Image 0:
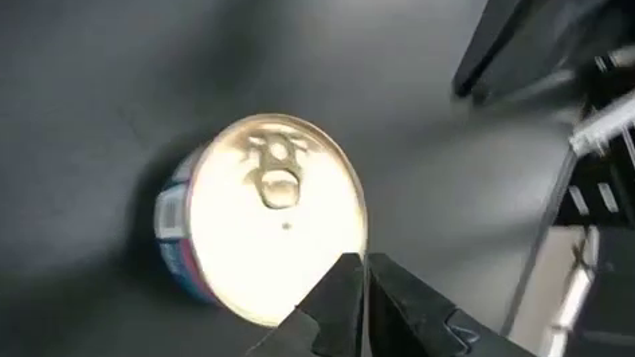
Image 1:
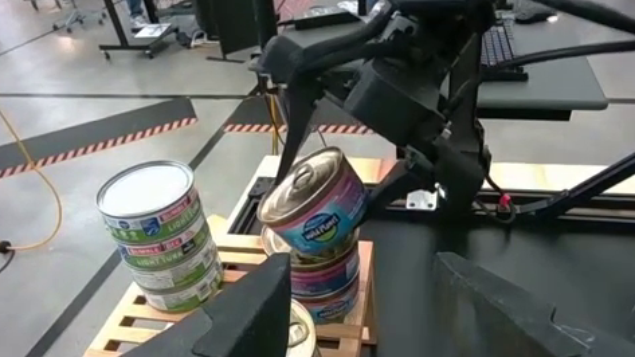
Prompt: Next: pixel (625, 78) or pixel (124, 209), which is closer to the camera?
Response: Pixel (124, 209) sits closer.

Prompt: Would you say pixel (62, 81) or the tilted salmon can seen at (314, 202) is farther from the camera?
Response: Probably pixel (62, 81).

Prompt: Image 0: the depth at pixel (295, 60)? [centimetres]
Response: Roughly 25cm from the viewpoint.

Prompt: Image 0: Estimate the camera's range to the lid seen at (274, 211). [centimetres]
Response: Around 16cm.

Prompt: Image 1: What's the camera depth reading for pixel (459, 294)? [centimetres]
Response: Maybe 9cm.

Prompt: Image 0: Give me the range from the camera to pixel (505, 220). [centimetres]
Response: Close to 37cm.

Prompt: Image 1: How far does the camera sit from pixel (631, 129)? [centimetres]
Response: Looks like 238cm.

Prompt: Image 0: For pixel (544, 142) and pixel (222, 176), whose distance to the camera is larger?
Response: Pixel (544, 142) is more distant.

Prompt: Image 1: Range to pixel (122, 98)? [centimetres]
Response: Approximately 349cm.

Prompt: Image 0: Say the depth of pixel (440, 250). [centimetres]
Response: Somewhere near 31cm.

